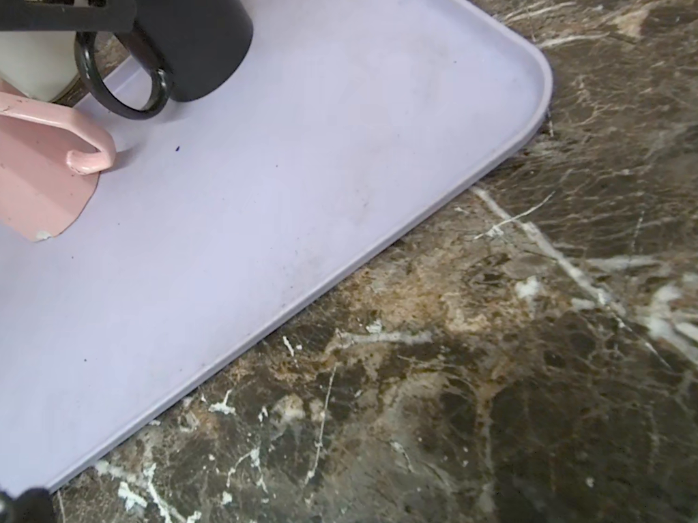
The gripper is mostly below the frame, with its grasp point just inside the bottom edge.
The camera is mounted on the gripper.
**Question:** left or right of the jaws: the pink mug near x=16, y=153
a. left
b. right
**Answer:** a

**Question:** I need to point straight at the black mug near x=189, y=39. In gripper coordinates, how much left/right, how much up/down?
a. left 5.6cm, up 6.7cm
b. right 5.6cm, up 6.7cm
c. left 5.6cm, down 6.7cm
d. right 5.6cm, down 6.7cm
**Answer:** a

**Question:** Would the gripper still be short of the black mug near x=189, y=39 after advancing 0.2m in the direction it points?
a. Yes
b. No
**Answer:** a

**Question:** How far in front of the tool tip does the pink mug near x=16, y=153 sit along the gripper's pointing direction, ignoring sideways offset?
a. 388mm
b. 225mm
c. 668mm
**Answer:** b

